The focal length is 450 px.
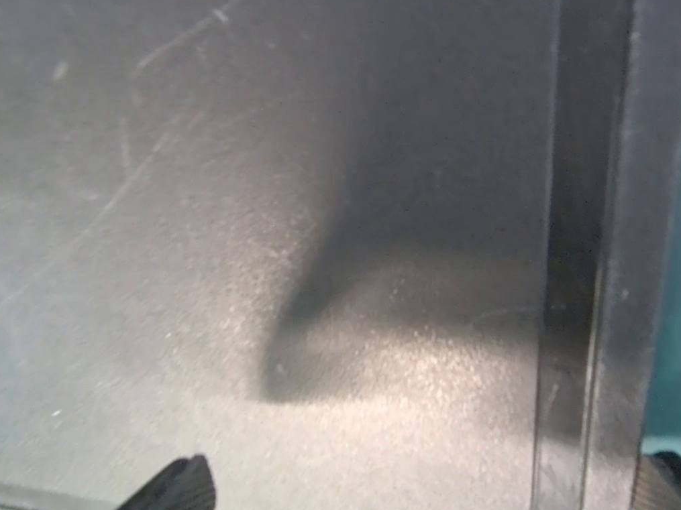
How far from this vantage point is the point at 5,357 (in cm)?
14.2

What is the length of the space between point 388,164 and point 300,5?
0.099 ft

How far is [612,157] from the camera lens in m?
0.075

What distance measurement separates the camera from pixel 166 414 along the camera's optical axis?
13.3 cm

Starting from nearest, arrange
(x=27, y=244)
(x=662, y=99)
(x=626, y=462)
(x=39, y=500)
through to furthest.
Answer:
1. (x=662, y=99)
2. (x=626, y=462)
3. (x=27, y=244)
4. (x=39, y=500)

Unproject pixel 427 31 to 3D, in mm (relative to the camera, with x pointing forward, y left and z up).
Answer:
(76, -15, 36)

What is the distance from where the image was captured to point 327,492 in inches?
4.89

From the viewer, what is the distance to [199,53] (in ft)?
0.294

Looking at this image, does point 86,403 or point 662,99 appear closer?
point 662,99

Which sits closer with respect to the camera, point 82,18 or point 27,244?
point 82,18

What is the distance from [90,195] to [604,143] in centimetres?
10.9

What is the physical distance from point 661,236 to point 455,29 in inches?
2.07

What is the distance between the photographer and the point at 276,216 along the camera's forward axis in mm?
101

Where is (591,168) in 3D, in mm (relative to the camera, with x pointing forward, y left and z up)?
(76, -46, 15)

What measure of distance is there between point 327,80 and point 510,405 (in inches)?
2.94

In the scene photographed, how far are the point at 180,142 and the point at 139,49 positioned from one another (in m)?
0.017

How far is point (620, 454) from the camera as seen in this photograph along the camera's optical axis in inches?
3.58

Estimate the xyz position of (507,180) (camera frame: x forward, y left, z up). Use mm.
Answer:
(82, -32, 13)

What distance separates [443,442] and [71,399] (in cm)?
10.5

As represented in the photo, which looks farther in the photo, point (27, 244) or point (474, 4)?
point (27, 244)

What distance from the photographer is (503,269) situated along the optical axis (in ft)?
0.288

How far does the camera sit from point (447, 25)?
75 millimetres

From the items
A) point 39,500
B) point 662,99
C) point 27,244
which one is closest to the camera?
point 662,99
